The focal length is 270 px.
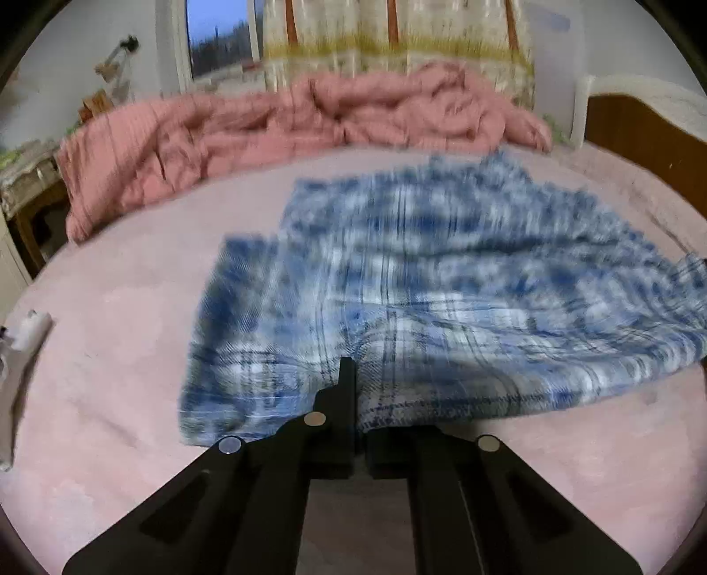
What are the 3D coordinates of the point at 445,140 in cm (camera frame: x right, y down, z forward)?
(22.0, -36.1, 53.9)

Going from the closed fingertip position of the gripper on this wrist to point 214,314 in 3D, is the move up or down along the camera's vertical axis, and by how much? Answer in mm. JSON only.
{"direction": "up", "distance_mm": 23}

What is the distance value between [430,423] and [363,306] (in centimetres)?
10.2

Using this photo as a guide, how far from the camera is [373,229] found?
0.825 ft

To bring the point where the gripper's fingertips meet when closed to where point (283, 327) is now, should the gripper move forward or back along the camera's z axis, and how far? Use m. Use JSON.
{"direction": "forward", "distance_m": 0.031}

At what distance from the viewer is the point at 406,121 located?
55.5 centimetres

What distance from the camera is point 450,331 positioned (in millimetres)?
143

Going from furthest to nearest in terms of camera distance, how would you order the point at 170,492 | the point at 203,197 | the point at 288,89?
1. the point at 288,89
2. the point at 203,197
3. the point at 170,492

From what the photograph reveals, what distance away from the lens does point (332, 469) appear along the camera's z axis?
6.5 centimetres

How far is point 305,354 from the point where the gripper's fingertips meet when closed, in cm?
3.2

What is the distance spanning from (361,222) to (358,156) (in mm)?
350

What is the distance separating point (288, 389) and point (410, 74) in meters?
0.85

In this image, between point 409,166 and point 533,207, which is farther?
point 409,166

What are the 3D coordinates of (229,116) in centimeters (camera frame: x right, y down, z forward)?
(-30.4, -44.2, 51.8)

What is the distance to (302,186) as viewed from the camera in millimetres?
369

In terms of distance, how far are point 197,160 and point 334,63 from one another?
76.2 cm

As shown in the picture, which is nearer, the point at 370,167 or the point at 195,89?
the point at 370,167

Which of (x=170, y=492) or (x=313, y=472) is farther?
(x=313, y=472)

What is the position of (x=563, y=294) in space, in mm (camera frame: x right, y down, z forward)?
(163, 0, 162)

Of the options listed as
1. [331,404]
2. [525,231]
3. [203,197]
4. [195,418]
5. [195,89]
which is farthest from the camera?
[195,89]

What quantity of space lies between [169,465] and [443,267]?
0.777ft

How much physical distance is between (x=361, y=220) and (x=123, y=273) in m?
0.32

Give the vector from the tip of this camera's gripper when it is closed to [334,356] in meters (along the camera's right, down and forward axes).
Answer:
(-0.009, 0.000, 0.017)

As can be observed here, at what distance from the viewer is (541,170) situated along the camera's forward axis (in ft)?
1.62

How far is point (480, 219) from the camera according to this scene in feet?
0.82

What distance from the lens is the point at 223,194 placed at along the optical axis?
43.1 cm

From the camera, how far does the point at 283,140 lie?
1.768ft
